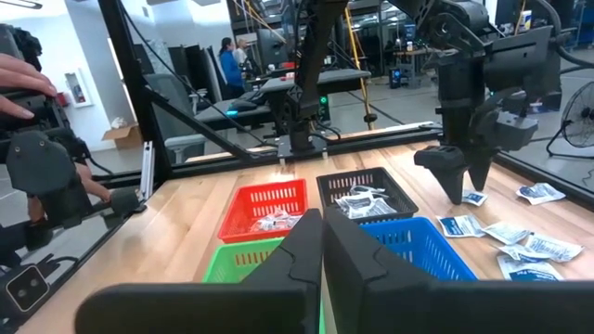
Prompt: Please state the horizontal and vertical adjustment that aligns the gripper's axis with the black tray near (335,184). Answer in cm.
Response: right 5.4cm / down 14.0cm

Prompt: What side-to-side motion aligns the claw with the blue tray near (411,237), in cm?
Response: right 11.8cm

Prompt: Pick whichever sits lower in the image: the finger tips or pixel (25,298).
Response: pixel (25,298)

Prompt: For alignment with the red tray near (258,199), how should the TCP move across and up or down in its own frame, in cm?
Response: left 7.1cm / down 16.4cm

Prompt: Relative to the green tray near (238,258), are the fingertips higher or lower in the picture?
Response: higher

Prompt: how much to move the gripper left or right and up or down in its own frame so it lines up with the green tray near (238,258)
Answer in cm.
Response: left 7.5cm / down 15.9cm

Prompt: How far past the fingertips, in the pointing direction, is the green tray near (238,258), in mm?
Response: 187mm

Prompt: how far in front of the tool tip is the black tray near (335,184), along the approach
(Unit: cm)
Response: 35.3cm

